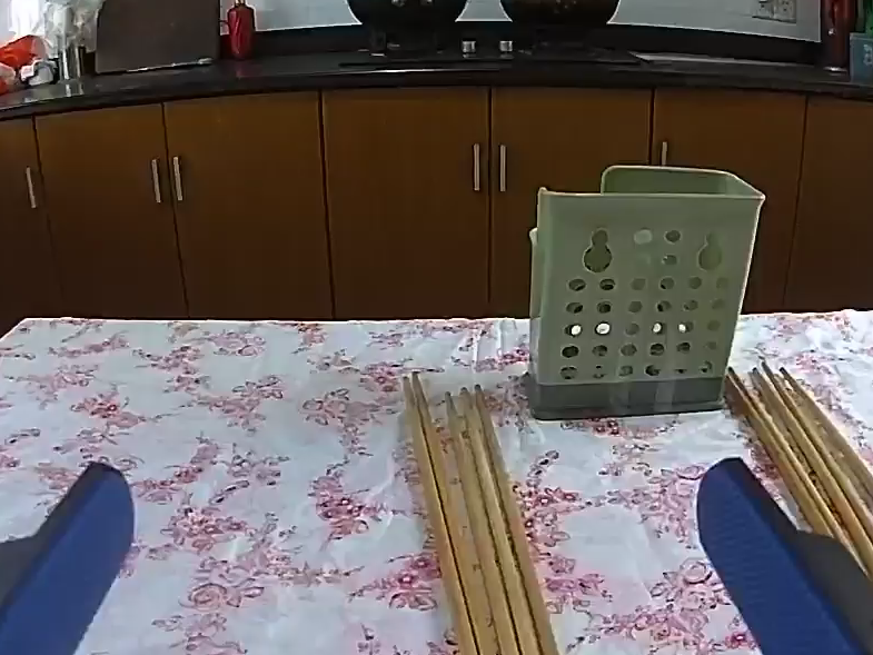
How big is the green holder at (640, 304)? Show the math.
Actual span ≈ 15.5 cm
Opposite edges: (638, 416), (651, 167)
Span in the image = sqrt((651 - 638)^2 + (416 - 167)^2) = 249 px
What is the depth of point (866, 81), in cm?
148.9
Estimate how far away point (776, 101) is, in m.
1.438
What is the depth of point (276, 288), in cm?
163.1
